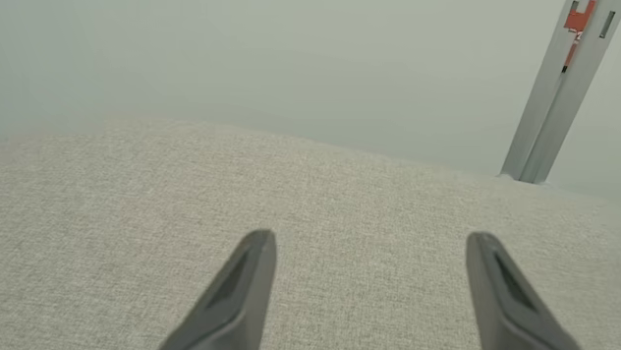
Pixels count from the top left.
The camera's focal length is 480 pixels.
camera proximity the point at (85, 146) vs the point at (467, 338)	point at (467, 338)
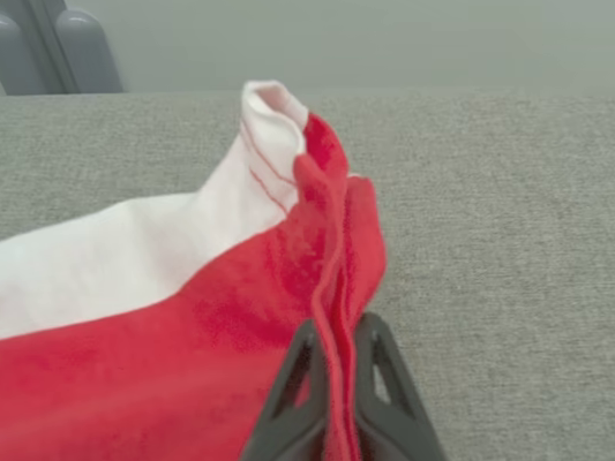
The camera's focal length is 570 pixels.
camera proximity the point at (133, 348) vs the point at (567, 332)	point at (133, 348)
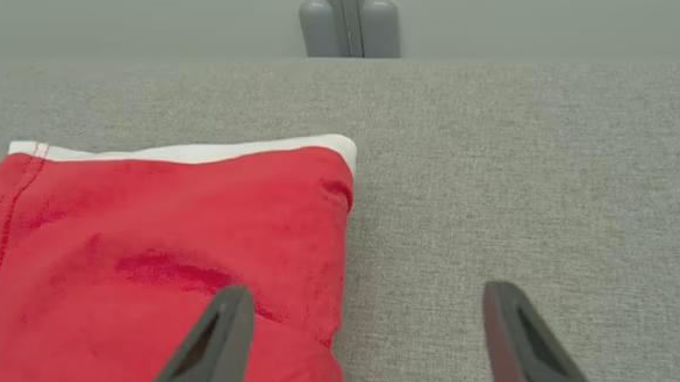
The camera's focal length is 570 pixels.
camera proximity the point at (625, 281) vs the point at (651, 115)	point at (625, 281)
